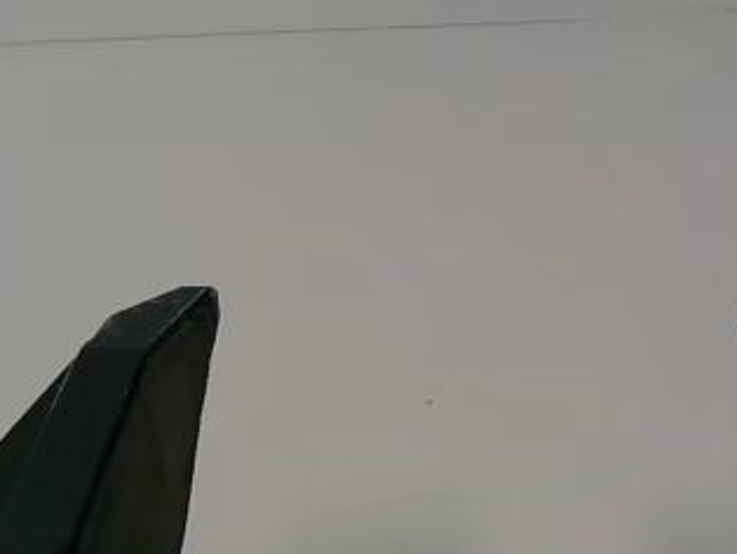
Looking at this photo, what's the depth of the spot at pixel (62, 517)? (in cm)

about 7.7 cm

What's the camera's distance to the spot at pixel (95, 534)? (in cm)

about 7.9 cm

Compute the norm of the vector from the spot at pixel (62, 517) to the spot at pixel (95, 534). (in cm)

about 0.4 cm

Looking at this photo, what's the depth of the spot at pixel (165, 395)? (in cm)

about 10.1 cm

